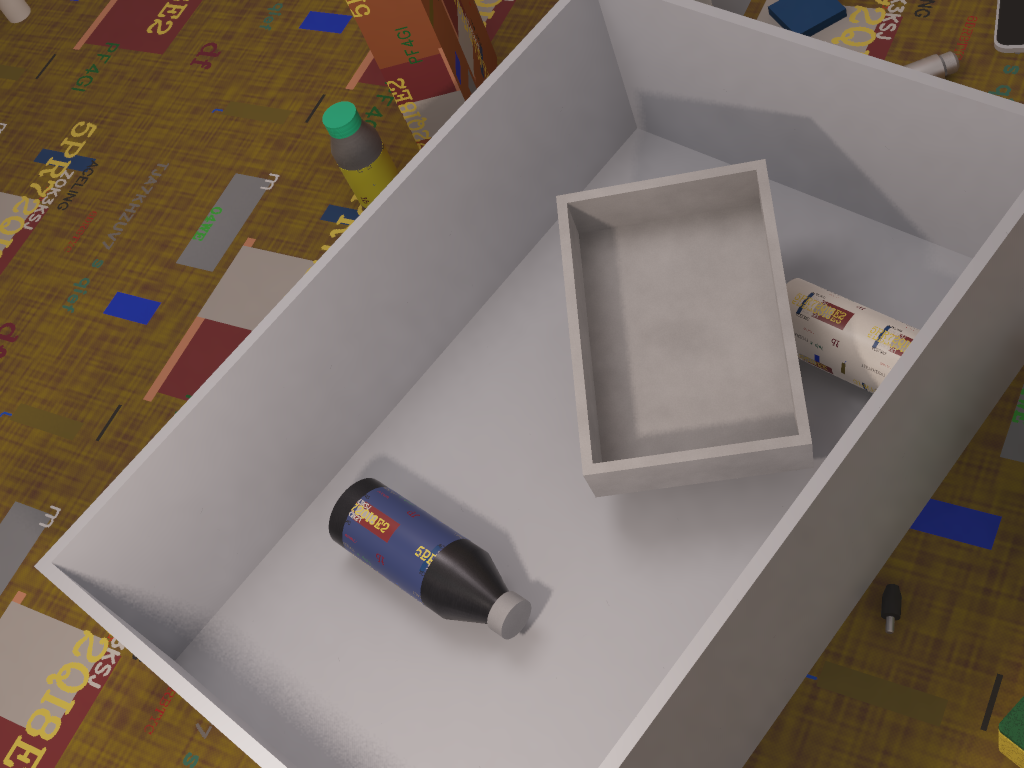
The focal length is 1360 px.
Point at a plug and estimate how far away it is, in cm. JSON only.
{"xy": [891, 606], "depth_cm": 86.8}
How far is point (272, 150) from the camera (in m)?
1.304
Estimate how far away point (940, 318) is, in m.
0.789
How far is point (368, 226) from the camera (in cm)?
97.3
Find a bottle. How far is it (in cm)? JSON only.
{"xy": [425, 558], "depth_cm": 93.4}
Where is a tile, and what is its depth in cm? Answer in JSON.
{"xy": [807, 15], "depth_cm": 118.4}
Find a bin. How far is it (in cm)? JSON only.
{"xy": [681, 332], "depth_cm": 97.6}
